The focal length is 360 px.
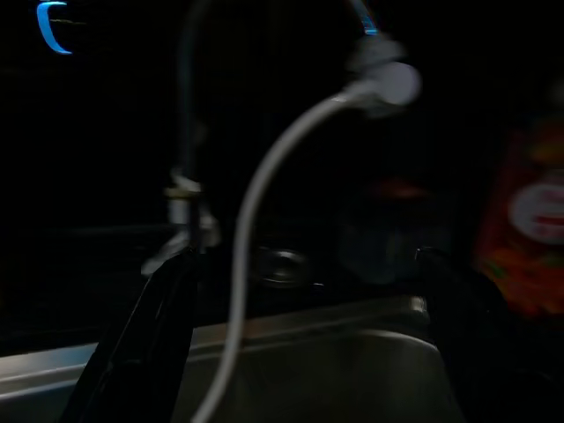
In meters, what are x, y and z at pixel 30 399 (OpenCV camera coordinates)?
(-0.195, 0.152, 0.273)

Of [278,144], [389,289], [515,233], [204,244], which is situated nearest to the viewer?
[278,144]

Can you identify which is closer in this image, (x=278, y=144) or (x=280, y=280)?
(x=278, y=144)

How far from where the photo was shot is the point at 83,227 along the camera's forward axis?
1.202ft

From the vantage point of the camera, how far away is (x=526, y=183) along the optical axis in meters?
0.34

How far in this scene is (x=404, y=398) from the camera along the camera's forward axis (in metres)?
0.35

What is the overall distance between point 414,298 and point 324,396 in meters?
0.14

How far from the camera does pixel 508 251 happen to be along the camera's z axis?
14.02 inches

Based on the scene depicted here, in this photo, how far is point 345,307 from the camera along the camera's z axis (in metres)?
0.37

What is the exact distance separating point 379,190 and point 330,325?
0.504ft

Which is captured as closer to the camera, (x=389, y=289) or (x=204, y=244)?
(x=204, y=244)

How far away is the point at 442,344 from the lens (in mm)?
87

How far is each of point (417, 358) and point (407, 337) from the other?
2.0cm

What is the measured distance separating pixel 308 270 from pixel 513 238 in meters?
0.21

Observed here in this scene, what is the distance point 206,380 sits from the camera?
0.32m

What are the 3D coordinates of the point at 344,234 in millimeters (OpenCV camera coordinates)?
(72, 36, 418)

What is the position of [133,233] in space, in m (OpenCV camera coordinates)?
(-0.160, 0.031, 0.379)

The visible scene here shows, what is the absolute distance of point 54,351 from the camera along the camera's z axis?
0.29 meters

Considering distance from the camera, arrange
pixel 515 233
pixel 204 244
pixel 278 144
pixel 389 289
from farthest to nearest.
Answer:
1. pixel 389 289
2. pixel 515 233
3. pixel 204 244
4. pixel 278 144

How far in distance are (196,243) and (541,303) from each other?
345 millimetres

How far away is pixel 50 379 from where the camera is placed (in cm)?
27.9

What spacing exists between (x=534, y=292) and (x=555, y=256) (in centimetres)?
4.1

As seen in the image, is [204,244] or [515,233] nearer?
[204,244]
